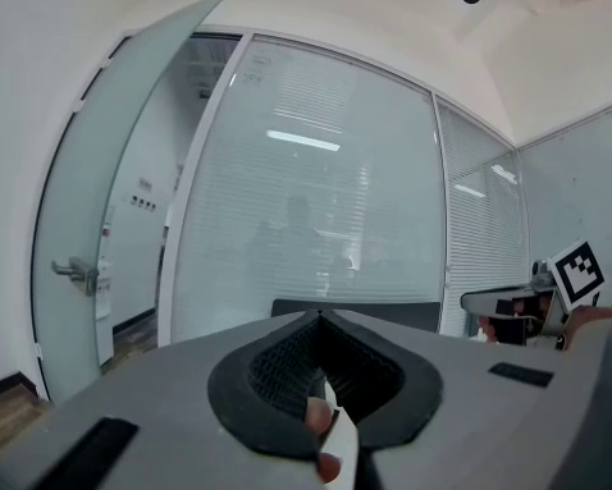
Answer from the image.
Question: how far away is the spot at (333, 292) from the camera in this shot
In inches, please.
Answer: 30.7 in

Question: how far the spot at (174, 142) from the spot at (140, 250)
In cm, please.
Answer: 144.6 cm

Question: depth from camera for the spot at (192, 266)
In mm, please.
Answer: 683 mm

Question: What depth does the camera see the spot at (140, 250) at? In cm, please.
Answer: 192.8 cm

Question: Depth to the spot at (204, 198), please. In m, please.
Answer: 0.692 m

